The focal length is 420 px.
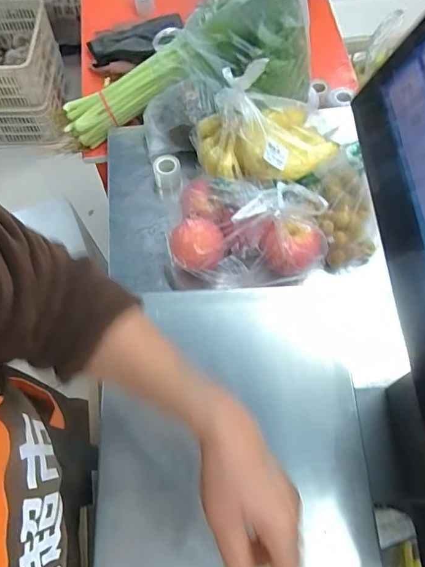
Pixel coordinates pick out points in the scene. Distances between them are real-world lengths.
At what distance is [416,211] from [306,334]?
1.043 ft

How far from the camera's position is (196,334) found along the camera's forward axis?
527mm

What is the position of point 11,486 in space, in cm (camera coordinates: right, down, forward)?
(-13.1, 13.4, 25.6)

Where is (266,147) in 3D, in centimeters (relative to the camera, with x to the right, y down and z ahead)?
(7.3, -17.9, 60.6)

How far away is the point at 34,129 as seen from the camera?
1982 millimetres

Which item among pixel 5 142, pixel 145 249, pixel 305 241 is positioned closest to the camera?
pixel 305 241

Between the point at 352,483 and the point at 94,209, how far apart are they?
5.421ft

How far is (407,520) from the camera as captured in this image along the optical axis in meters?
0.471

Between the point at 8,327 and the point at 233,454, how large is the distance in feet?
0.578

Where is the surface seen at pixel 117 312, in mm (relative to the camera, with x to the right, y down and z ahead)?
(-77, 27, 339)

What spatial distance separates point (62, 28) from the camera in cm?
217.0

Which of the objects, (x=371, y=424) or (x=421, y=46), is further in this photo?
(x=371, y=424)

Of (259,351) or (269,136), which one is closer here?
(259,351)

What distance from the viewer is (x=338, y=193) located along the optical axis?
0.630 m

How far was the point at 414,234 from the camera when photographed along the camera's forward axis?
0.228m

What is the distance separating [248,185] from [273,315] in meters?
0.188

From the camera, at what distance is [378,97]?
276 mm

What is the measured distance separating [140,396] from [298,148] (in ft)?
1.534

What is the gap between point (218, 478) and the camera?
0.283 metres

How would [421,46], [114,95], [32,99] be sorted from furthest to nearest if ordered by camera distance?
[32,99], [114,95], [421,46]

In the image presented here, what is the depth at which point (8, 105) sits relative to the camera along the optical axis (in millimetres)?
1877

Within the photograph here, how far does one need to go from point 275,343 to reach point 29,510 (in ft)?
1.099

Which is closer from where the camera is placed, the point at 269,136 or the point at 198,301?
the point at 198,301
